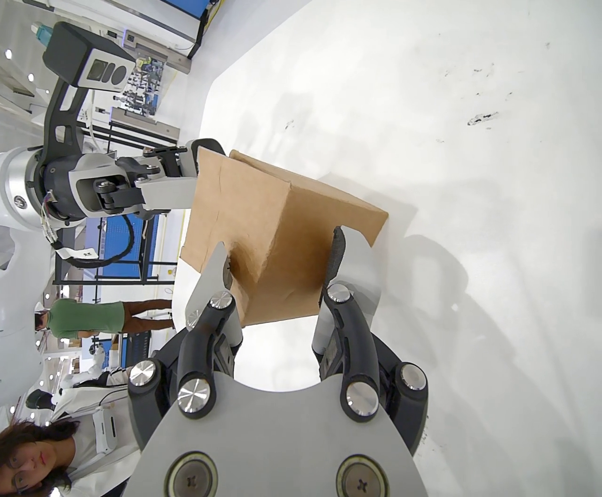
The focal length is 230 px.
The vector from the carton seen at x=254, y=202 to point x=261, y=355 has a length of 21 cm.
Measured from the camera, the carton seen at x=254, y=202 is 11 cm away.
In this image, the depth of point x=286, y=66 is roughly 26 cm.
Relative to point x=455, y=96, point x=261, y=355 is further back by 14 cm.
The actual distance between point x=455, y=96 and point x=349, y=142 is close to 7 cm.
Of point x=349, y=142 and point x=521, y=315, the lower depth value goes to point x=521, y=315.
